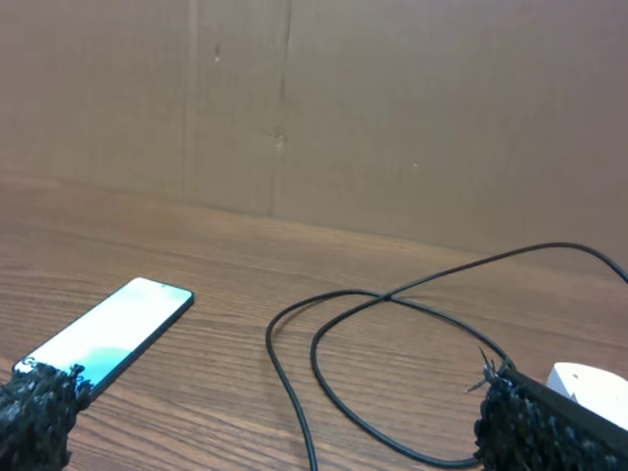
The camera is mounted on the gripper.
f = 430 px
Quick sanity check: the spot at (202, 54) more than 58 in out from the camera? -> no
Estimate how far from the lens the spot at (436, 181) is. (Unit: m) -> 0.598 m
